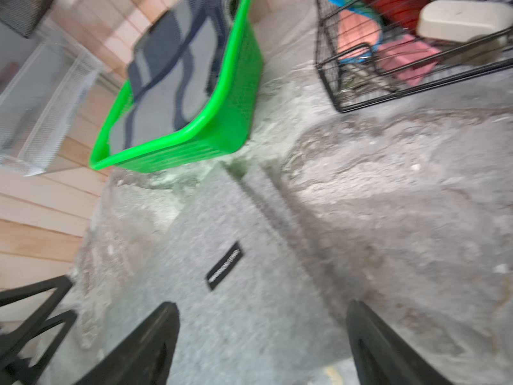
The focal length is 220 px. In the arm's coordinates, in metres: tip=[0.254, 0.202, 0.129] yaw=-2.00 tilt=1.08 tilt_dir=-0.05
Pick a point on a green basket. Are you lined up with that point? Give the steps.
Green basket: pixel (215, 134)
Going straight down, the gripper lands at: (331, 314)
Offset right in the image ≈ -0.120 m
Offset up in the image ≈ 0.197 m
Image right, in the arm's axes = (cos(yaw), sin(yaw)) = (cos(-2.00), sin(-2.00)) = (-0.416, -0.909)
Image up, in the arm's axes = (-sin(yaw), cos(yaw)) = (0.909, -0.416)
Move = offset right × image right + offset up × image up = -0.120 × (-0.416, -0.909) + 0.197 × (0.909, -0.416) = (0.229, 0.027) m
Goal = tip + move = (0.254, 0.202) + (0.229, 0.027) = (0.483, 0.229) m
Length of the move = √(0.229² + 0.027²) = 0.231 m
Lined up (within 0.02 m)? 0.231 ≥ 0.02, so no
